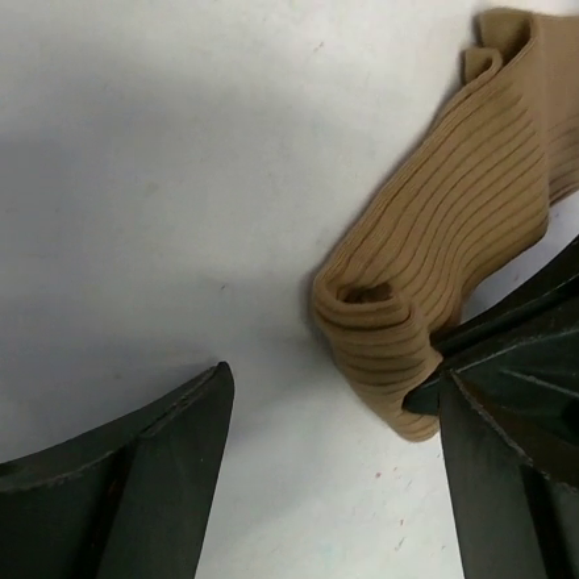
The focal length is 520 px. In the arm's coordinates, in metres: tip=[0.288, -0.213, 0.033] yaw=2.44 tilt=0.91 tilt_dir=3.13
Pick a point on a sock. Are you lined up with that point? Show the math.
Sock: at (563, 99)
Spot straight below the gripper: (279, 353)
Offset right in the picture ≈ 0.138 m
Offset up in the picture ≈ 0.081 m
Picture right, in the arm's axes = (cos(yaw), sin(yaw)) = (cos(2.44), sin(2.44)) = (-0.764, 0.645)
Picture up, in the arm's axes = (-sin(yaw), cos(yaw)) = (-0.645, -0.764)
Move = offset right × picture right + offset up × picture up = 0.138 × (-0.764, 0.645) + 0.081 × (-0.645, -0.764) = (-0.158, 0.027) m
New position = tip + move = (0.288, -0.213) + (-0.158, 0.027) = (0.130, -0.186) m
Distance to move = √((-0.158)² + 0.027²) = 0.160 m
Lined up (within 0.02 m)? 0.160 ≥ 0.02, so no
